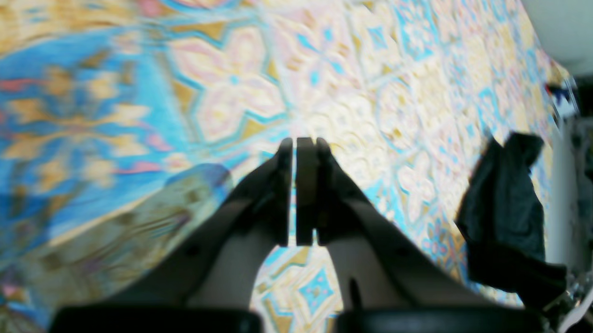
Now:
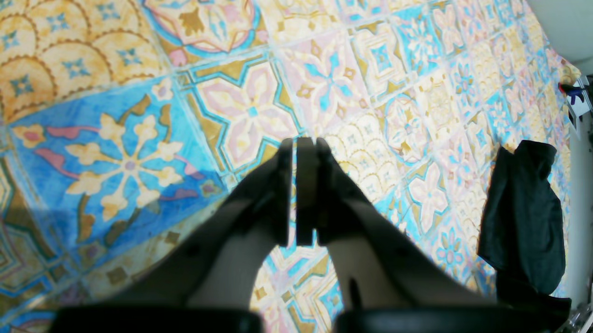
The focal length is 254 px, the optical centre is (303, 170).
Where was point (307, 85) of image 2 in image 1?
[296, 57]
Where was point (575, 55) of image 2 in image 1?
[565, 57]
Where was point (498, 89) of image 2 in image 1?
[489, 84]
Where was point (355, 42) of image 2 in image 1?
[351, 18]
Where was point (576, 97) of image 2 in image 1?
[563, 98]
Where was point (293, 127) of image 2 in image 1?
[279, 102]
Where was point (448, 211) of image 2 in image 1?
[436, 202]
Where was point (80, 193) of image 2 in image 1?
[13, 158]
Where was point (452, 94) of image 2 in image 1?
[445, 84]
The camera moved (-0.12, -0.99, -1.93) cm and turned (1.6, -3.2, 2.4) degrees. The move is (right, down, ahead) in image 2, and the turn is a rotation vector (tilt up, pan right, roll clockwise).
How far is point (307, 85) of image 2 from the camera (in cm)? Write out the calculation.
Same point in image 1: (296, 57)
Lens distortion: small
With the camera's turn undone = (296, 57) rotated by (-1.6, 3.2, -2.4) degrees = (306, 66)
Parallax in y = 66 - 85 = -19 px
Pixels from centre = 66 - 170 = -104 px
Depth = (focal length × move down - pixels from centre × move ahead) / parallax = (254 × (-0.99) - (-104) × (-1.93)) / (-19) = (-251.46 - 200.72) / (-19) = -452.18 / (-19) = 23.8 cm
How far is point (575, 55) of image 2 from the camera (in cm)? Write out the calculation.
Same point in image 1: (565, 57)
Lens distortion: too large to triangulate
Depth by eye ≈ 74.1 cm
